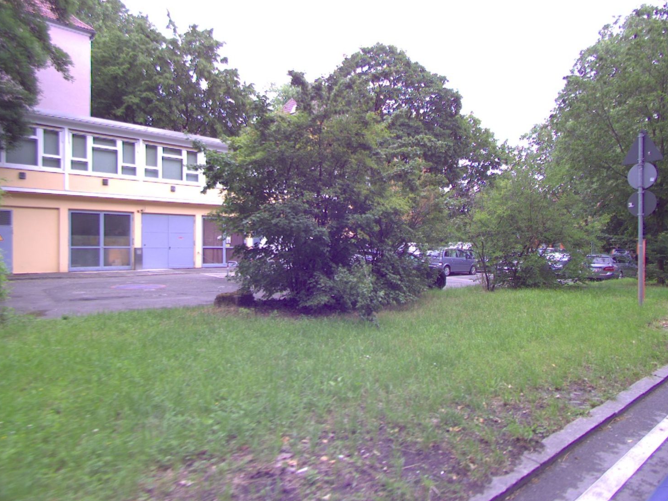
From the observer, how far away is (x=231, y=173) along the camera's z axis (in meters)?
10.00

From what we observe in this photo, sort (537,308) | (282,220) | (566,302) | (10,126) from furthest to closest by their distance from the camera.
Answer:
(10,126), (566,302), (537,308), (282,220)

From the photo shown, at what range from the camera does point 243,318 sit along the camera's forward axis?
8628 millimetres

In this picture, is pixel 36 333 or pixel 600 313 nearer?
pixel 36 333

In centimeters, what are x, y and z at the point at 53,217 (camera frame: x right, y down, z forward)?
(-1429, -159, 2267)

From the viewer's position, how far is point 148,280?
19.6 m

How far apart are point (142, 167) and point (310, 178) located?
706 inches

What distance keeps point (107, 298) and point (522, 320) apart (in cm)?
1152

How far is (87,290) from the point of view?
608 inches

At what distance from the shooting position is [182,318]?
8508mm

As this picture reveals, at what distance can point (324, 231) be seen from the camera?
29.9 ft

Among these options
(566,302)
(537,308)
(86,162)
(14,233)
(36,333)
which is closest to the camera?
(36,333)

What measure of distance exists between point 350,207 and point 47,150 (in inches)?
744

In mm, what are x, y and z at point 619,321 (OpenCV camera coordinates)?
(5231, 1248, 8423)

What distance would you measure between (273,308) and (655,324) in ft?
23.4

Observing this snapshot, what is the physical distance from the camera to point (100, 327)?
7715 millimetres

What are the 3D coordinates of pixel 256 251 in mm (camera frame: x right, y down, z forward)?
(-1786, 29, 10361)

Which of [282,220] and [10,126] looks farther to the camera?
[10,126]

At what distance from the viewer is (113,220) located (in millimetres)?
24596

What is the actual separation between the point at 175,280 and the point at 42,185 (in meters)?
8.73

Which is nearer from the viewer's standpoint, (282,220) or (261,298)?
(282,220)

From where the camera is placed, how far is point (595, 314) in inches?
343

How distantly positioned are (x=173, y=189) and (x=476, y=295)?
19892mm
